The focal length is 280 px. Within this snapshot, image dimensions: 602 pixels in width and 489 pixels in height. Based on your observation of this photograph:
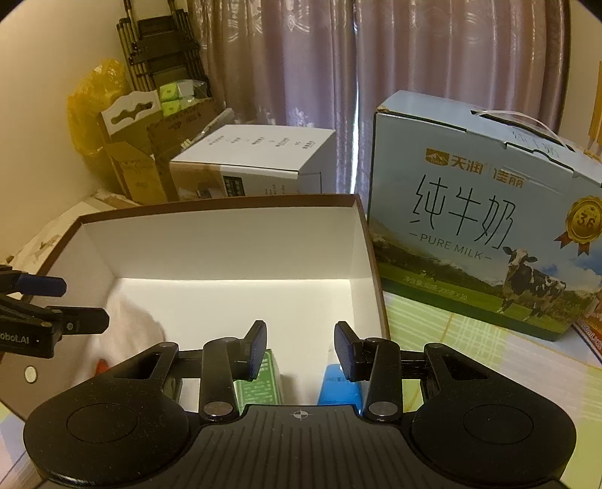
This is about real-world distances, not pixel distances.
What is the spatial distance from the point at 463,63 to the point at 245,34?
1049mm

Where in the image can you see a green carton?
(260,380)

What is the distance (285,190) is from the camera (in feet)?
0.913

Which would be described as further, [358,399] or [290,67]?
[290,67]

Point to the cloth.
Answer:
[128, 320]

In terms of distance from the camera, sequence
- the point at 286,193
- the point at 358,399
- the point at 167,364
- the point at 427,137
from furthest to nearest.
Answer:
1. the point at 286,193
2. the point at 358,399
3. the point at 427,137
4. the point at 167,364

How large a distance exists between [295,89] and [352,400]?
4.484ft

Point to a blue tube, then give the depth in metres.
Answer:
[339, 388], 0.214 metres

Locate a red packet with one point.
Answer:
(102, 364)

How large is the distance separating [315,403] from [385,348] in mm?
174

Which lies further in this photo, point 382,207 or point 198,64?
point 198,64

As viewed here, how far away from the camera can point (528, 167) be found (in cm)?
15.0

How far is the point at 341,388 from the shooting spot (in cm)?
21.3

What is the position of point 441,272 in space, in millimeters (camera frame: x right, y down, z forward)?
(141, 12, 258)

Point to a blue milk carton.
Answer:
[470,226]

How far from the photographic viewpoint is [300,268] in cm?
31.8

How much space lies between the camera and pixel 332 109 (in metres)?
1.179

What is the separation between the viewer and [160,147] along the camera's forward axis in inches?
33.52

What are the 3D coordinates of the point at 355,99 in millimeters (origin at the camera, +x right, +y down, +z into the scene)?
(235, -689, 1051)

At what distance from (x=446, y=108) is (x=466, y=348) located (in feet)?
0.781

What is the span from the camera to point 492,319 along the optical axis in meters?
0.259

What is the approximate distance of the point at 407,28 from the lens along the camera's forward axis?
0.742 meters
